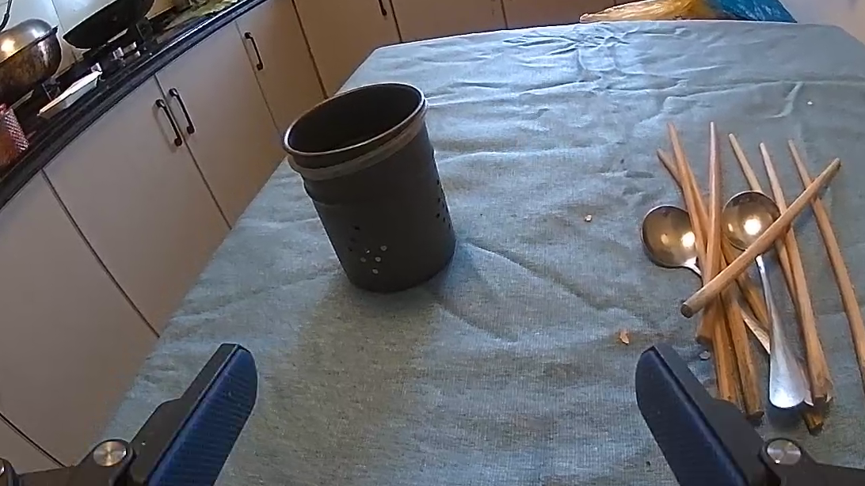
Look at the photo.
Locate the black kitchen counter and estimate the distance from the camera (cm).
(54, 124), 71.7 centimetres

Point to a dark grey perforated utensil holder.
(371, 187)

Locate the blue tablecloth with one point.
(451, 432)

